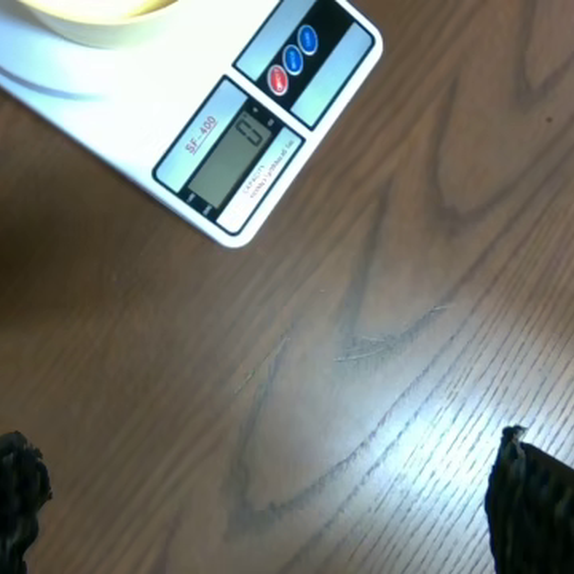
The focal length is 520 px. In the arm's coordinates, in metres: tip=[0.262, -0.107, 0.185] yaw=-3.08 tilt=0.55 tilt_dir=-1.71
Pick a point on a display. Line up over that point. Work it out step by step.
Display: pixel (244, 141)
Going straight down, the gripper lands at: (227, 375)
Offset right in the picture ≈ 0.006 m
Offset up in the picture ≈ 0.126 m
Picture right, in the arm's axes = (cos(yaw), sin(yaw)) = (cos(-3.08), sin(-3.08)) = (-0.998, -0.062)
Picture up, in the arm's axes = (-sin(yaw), cos(yaw)) = (0.062, -0.998)
Move = offset right × picture right + offset up × picture up = 0.006 × (-0.998, -0.062) + 0.126 × (0.062, -0.998) = (0.002, -0.126) m
Target = tip + move = (0.262, -0.107) + (0.002, -0.126) = (0.264, -0.233) m
Length of the move = √(0.002² + (-0.126)²) = 0.126 m
Lined up before the move (within 0.02 m)? 0.126 ≥ 0.02, so no
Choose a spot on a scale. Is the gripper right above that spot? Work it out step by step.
Scale: pixel (206, 106)
Going straight down, the gripper lands at: (227, 375)
Offset right in the picture ≈ -0.015 m
Offset up in the picture ≈ 0.142 m
Picture right, in the arm's axes = (cos(yaw), sin(yaw)) = (cos(-3.08), sin(-3.08)) = (-0.998, -0.062)
Picture up, in the arm's axes = (-sin(yaw), cos(yaw)) = (0.062, -0.998)
Move = offset right × picture right + offset up × picture up = -0.015 × (-0.998, -0.062) + 0.142 × (0.062, -0.998) = (0.024, -0.141) m
Target = tip + move = (0.262, -0.107) + (0.024, -0.141) = (0.286, -0.248) m
Length of the move = √(0.024² + (-0.141)²) = 0.143 m
Lined up (within 0.02 m)? 0.143 ≥ 0.02, so no
